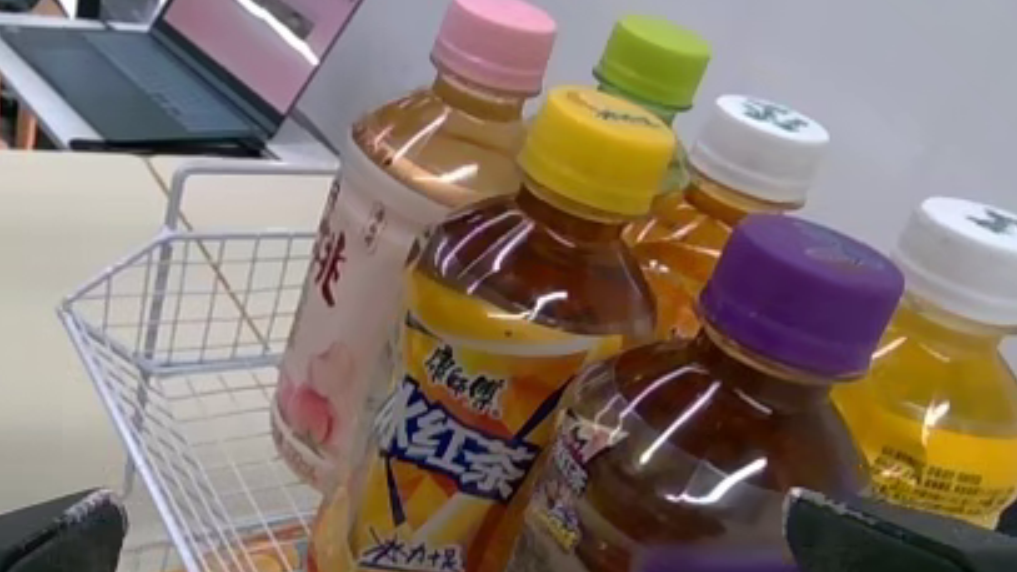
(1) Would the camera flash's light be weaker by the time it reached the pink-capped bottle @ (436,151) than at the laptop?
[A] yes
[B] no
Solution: [B]
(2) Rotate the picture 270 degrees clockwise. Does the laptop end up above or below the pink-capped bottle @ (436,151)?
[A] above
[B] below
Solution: [B]
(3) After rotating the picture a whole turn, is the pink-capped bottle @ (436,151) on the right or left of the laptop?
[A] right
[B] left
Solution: [A]
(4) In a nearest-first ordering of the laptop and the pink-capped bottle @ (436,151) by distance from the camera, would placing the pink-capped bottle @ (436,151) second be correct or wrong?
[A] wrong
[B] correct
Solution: [A]
